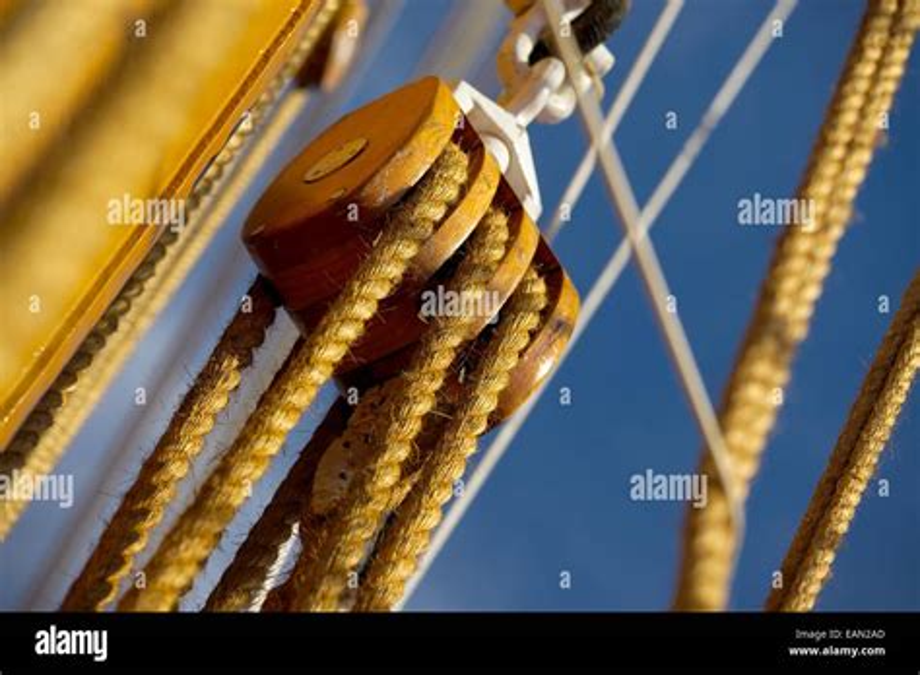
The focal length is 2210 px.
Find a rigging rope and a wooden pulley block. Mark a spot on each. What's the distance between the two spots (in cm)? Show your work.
Rigging rope: at (297, 390), depth ≈ 112.7 cm
Wooden pulley block: at (356, 214), depth ≈ 119.0 cm
Offset in the image plane ≈ 9.7 cm
Depth offset = 119.0 − 112.7 = 6.3 cm
Straight-line distance = √(offset in the image plane² + depth offset²) = √(9.7² + 6.3²) = 11.6 cm
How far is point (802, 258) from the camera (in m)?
1.602
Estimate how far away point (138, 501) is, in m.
1.128
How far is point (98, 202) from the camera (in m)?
1.087
